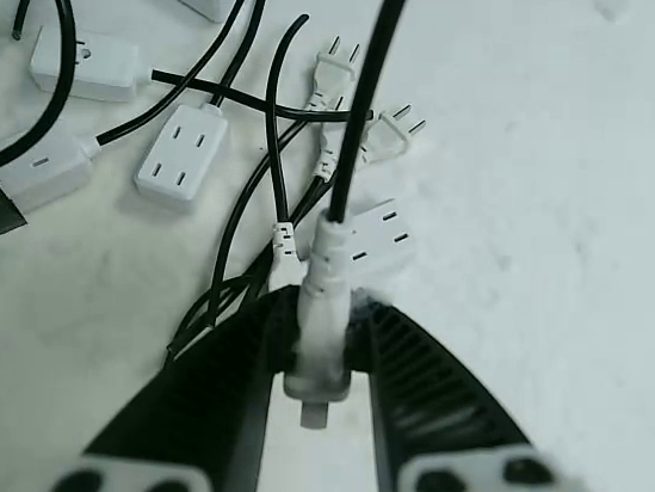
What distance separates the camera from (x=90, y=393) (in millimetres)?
233

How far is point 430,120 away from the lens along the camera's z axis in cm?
30.0

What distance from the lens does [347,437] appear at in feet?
0.773

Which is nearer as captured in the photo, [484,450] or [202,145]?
[484,450]

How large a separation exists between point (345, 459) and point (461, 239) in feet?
0.389

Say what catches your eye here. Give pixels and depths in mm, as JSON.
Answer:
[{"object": "white plug", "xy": [315, 330], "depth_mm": 125}, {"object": "small socket", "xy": [383, 237], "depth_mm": 249}]

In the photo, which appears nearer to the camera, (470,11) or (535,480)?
(535,480)

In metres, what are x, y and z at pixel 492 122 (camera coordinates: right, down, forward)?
(0.093, -0.070, 0.303)

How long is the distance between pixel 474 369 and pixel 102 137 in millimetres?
210

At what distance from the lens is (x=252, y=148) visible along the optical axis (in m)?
0.281

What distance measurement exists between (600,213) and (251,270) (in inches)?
7.35

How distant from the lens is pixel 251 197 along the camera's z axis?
27.1 cm

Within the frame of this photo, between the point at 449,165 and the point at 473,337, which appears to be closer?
the point at 473,337

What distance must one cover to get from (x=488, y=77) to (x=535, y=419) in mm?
190

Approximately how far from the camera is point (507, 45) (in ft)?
1.065

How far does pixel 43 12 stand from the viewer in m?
0.304

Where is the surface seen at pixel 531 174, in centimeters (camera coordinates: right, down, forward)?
(11.1, -3.9, 29.3)

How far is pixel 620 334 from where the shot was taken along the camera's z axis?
26.4 cm
